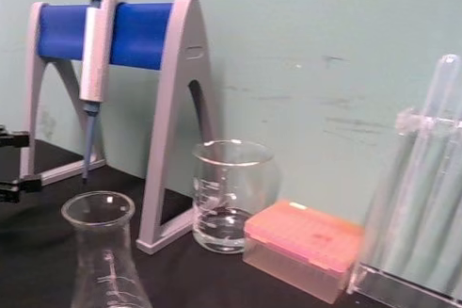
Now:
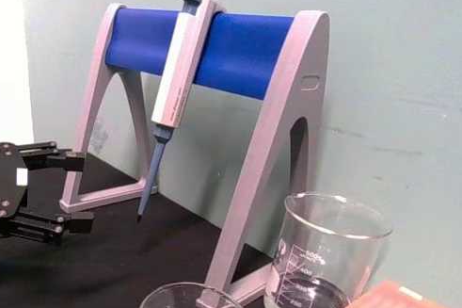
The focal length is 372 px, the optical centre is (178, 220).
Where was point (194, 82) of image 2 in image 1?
[110, 62]
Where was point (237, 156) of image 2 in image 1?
hidden
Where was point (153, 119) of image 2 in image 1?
[82, 97]
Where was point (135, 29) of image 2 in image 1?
[58, 23]
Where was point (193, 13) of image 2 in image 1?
[98, 7]
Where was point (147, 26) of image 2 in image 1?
[67, 20]
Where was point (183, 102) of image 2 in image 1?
[103, 80]
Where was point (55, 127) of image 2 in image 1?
[5, 117]
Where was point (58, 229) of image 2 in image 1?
[15, 188]
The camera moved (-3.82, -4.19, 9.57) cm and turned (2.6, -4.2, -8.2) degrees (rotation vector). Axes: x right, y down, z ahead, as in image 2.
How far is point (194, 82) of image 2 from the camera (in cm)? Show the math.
Match in image 1: (110, 62)
Lens distortion: small
Corrected for the turn = (110, 62) rotated by (-2.6, 4.2, 8.2) degrees = (160, 77)
Shift in x = 160 - 194 = -34 px
Pixels from centre = 160 - 178 = -18 px
Depth = (focal length * move right - pixels from centre * move ahead) / shift = (372 * (-3.82) - (-18) * 9.57) / (-34) = (-1421.04 - (-172.26)) / (-34) = -1248.78 / (-34) = 36.7 cm
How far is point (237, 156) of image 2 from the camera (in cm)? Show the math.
Match in image 1: hidden, so can't triangulate
Depth: about 49.2 cm
